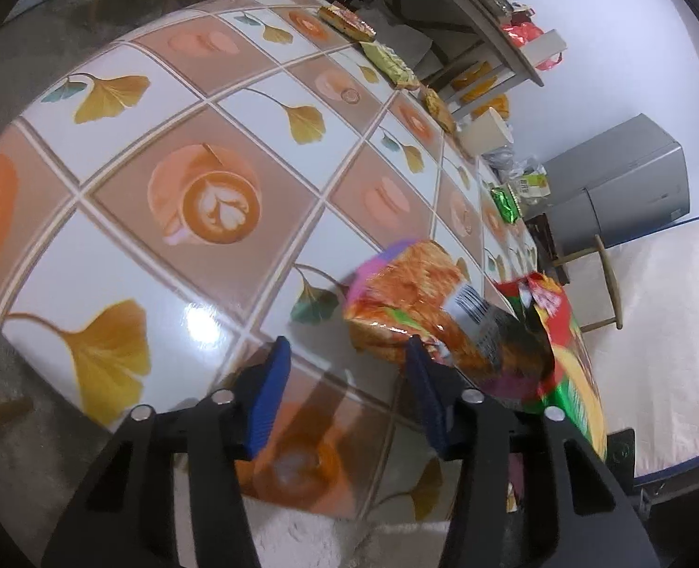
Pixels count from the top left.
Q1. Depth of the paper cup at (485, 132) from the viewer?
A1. It's 39.5 centimetres away.

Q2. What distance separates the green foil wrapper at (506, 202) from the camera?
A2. Its depth is about 45.5 centimetres.

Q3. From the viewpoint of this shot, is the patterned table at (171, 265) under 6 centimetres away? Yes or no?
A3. no

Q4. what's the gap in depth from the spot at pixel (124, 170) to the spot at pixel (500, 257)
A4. Around 27.9 centimetres deeper.

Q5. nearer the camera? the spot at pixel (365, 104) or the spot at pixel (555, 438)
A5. The spot at pixel (555, 438) is nearer.

